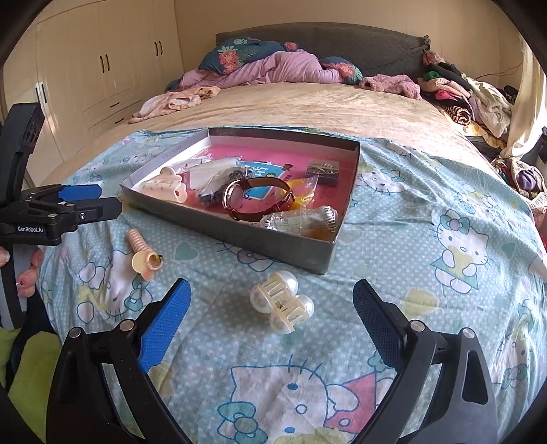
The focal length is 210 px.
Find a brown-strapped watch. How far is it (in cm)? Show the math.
Pixel: (234, 193)
Edges: (222, 202), (293, 196)
Span in the image = sqrt((293 - 222)^2 + (202 - 196)^2) = 71 px
True span: about 7.5 cm
Depth = focal length * true span / span in the image = 210 * 7.5 / 71 = 22.2 cm
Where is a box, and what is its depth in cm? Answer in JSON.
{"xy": [314, 255], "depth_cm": 16.3}
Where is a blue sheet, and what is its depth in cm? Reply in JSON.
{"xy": [445, 241], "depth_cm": 17.4}
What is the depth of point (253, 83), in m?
1.27
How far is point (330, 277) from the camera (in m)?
0.17
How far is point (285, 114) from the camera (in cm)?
54.4
